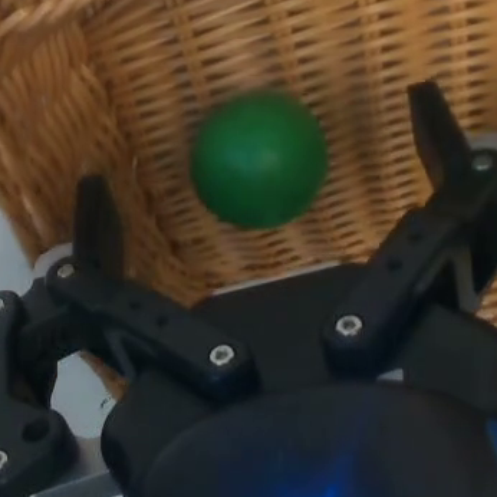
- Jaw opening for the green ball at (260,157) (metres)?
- 0.042 m
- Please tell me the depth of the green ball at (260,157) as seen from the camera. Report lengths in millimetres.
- 258 mm
